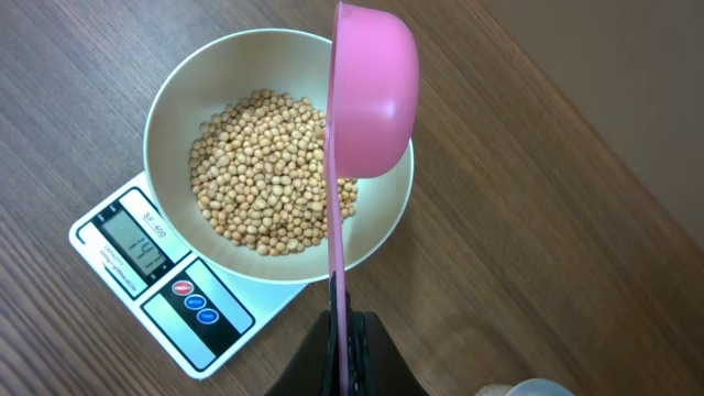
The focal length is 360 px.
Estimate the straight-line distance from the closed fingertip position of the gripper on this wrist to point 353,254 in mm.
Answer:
136

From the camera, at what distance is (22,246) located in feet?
0.864

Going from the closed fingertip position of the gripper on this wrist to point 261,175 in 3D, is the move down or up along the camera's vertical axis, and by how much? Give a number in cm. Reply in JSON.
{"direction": "up", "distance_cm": 5.1}

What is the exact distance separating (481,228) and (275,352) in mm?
228

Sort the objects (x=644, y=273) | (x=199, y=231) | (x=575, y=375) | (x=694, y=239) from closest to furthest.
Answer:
(x=199, y=231) < (x=575, y=375) < (x=644, y=273) < (x=694, y=239)

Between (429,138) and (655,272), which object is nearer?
(429,138)

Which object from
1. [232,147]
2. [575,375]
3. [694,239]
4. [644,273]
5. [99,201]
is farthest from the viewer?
[694,239]

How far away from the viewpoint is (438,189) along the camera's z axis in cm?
35.9

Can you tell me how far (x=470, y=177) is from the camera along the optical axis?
0.371m

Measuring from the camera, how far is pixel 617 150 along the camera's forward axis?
427 mm

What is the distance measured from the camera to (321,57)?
0.258m

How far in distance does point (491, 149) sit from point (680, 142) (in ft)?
0.647

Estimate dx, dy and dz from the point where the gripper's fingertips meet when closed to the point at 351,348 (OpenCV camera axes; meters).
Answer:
(0.001, -0.002, -0.017)

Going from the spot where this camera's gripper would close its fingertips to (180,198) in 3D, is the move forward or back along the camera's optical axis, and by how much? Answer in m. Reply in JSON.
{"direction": "forward", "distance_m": 0.137}

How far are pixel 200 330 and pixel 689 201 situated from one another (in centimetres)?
53.0

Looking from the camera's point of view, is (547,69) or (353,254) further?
(547,69)

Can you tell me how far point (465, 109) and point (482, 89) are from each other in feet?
0.116

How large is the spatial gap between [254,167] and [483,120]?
262 millimetres

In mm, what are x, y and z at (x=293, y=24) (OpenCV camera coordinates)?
(-56, -174, 358)

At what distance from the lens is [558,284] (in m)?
0.370

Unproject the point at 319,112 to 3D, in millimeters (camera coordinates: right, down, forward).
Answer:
(-24, -70, 293)

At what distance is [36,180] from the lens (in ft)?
0.900

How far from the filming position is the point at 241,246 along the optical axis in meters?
0.257

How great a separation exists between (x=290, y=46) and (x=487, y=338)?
1.016ft

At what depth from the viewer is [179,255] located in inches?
10.62

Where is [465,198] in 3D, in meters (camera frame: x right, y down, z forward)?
(0.120, 0.001, 0.365)
